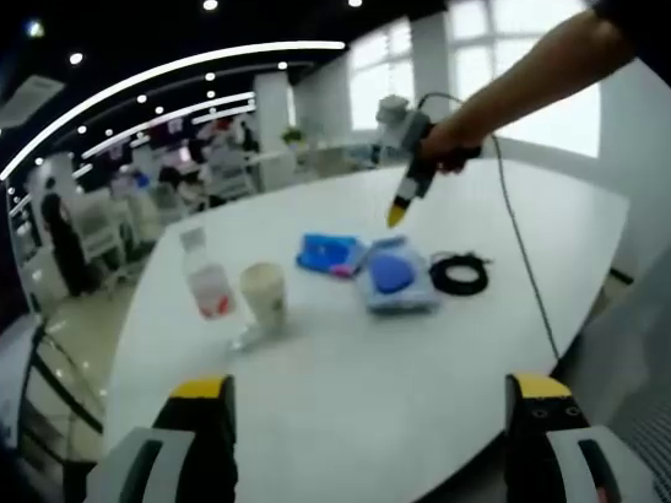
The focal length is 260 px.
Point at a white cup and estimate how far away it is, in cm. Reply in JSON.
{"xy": [261, 279], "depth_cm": 33.0}
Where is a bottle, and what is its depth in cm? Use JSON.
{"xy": [206, 279], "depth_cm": 26.5}
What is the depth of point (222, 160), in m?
2.61
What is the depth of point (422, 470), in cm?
18.0
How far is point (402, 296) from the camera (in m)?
0.39
